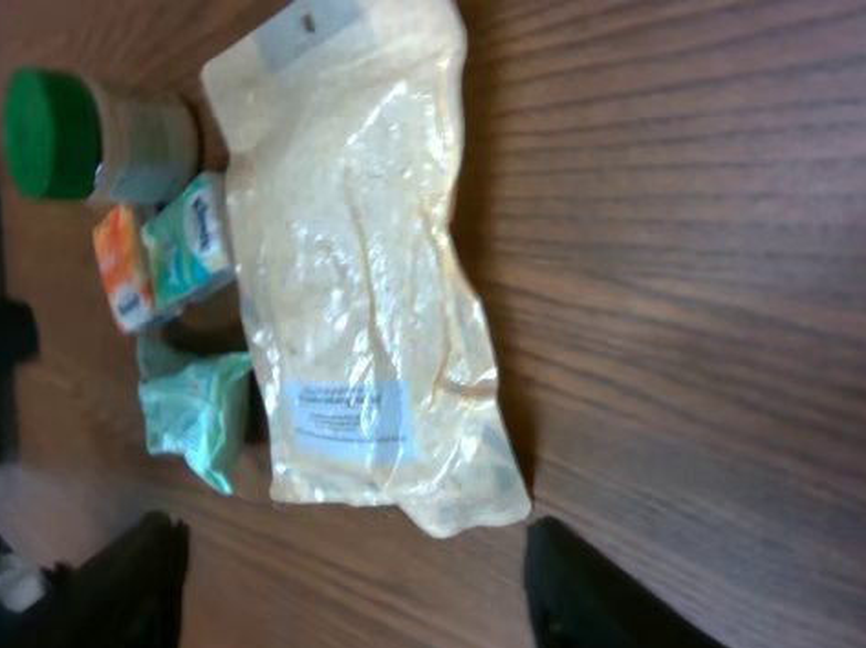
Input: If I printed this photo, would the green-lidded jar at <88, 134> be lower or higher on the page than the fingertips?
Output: Higher
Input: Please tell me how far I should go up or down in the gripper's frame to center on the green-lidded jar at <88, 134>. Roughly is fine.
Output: Up: 36 mm
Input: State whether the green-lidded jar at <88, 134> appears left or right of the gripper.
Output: Left
